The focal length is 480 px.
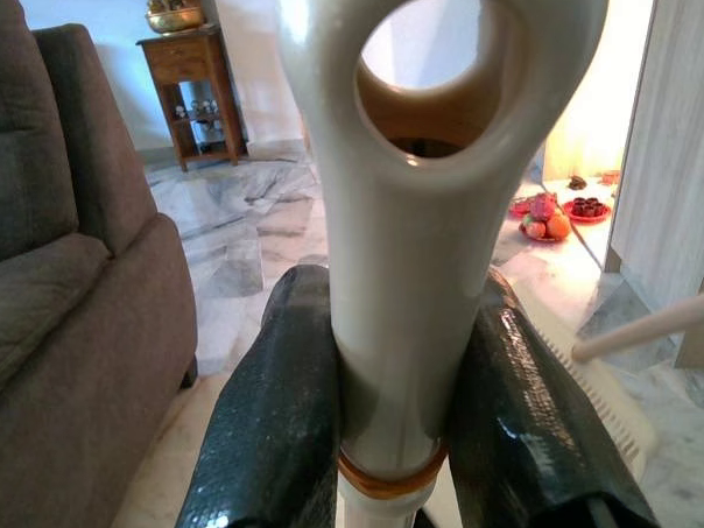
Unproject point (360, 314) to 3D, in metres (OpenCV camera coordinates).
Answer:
(0.001, 0.007, 0.065)

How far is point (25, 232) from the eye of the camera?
79.9 cm

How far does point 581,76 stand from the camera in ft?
0.212

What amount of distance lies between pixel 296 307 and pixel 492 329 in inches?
1.21

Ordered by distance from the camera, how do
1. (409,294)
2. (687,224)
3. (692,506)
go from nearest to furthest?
(409,294)
(692,506)
(687,224)

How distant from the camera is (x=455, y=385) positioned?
71mm

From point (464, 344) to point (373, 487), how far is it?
36 mm

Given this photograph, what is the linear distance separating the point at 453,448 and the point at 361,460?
21 millimetres

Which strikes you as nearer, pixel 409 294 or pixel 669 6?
pixel 409 294

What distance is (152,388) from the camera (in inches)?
36.99

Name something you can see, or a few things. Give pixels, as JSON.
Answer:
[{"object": "broom handle", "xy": [408, 212]}]

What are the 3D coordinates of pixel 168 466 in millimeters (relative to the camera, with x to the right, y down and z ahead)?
(-381, 421, 987)

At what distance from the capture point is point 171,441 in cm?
104.5

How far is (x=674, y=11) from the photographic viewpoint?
0.947 m

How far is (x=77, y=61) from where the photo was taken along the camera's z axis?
826mm

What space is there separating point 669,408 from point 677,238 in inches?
13.70

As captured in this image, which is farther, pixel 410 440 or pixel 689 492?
pixel 689 492

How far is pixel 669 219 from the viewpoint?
1.015 metres
